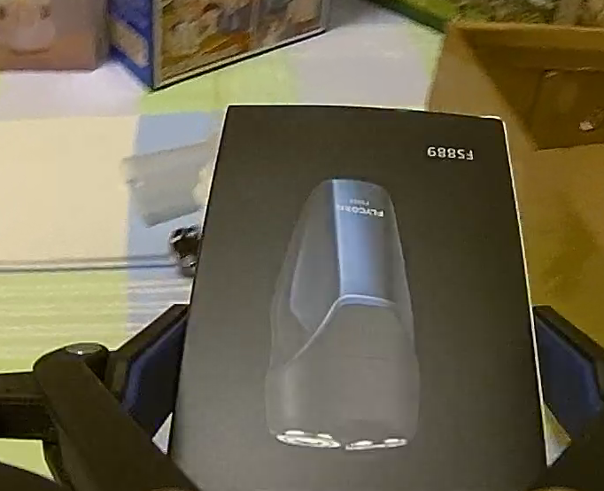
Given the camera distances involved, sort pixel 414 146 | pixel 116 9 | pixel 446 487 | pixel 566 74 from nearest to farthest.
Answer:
pixel 446 487 → pixel 414 146 → pixel 566 74 → pixel 116 9

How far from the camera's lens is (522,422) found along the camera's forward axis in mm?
122

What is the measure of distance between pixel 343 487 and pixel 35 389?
0.189ft

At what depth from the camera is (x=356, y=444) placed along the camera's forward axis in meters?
0.12

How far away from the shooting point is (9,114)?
53.9cm

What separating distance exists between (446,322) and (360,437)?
3.1 cm

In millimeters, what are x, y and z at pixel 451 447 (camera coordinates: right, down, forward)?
(28, 39, 120)

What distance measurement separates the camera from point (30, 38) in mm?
560

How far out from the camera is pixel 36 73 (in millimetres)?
585

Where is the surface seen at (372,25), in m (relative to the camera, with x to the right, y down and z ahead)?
(0.078, -0.248, 0.717)

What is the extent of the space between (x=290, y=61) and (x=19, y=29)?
27.0cm

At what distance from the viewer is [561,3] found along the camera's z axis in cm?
61.5

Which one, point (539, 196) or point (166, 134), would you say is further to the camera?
point (166, 134)

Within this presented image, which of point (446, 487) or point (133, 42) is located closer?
point (446, 487)

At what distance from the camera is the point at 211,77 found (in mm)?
609

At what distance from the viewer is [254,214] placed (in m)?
0.15

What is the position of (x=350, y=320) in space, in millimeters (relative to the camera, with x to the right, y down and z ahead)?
(10, 15, 134)

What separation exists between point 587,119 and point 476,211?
1.576 ft

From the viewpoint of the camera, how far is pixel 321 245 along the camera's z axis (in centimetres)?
14.4

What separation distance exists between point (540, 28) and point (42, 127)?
424 mm

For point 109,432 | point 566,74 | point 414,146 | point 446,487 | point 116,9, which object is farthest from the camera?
point 116,9

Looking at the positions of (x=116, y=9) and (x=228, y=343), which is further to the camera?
(x=116, y=9)

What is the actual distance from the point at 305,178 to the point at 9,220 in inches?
14.70
